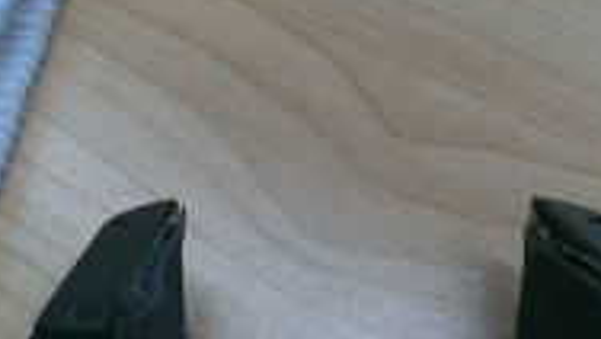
If I'm looking through this camera, how far away is pixel [564, 244] (inches)?
3.3 inches
Straight-line distance, pixel [477, 110] to pixel [506, 142] (inches)?
0.3 inches
Please report the distance between the lens and pixel [506, 142]. Report lengths in inches.
5.0 inches
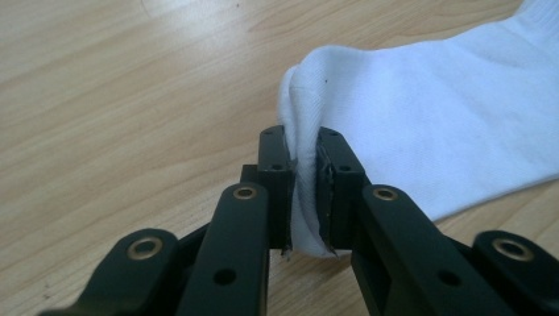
If I'm looking through this camera, how far away is pixel [373, 80] (inches)?
5.7 inches
Straight-line distance, pixel [66, 152] to pixel [496, 124] (inches)?
7.9 inches
Please report the distance between the lens and pixel [83, 171]. Report lengths in inches.
5.3 inches
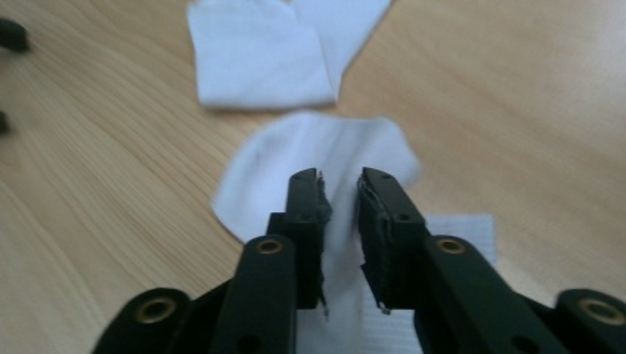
If I'm looking through this camera, how far away is pixel [541, 56] (inches)?
7.6 inches
Straight-line distance, pixel [80, 98] to pixel [220, 273] (inches)?
7.2 inches
Please report the distance between the lens and pixel [532, 244]. Report lengths in inches.
6.0 inches
